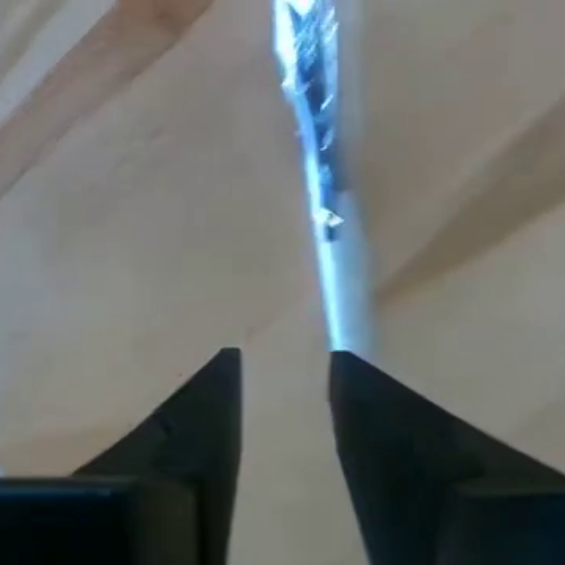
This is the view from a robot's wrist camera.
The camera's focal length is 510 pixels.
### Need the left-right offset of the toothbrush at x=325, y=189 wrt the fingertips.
Right 1.6 centimeters.

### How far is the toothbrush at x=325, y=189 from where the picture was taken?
14.6 centimeters.

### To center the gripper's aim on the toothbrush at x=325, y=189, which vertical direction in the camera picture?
Up.

